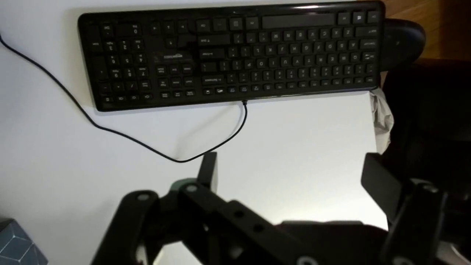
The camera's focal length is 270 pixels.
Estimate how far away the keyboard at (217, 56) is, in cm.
41.2
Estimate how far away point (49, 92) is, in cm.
40.9
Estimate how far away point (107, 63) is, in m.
0.389
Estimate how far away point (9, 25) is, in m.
0.371
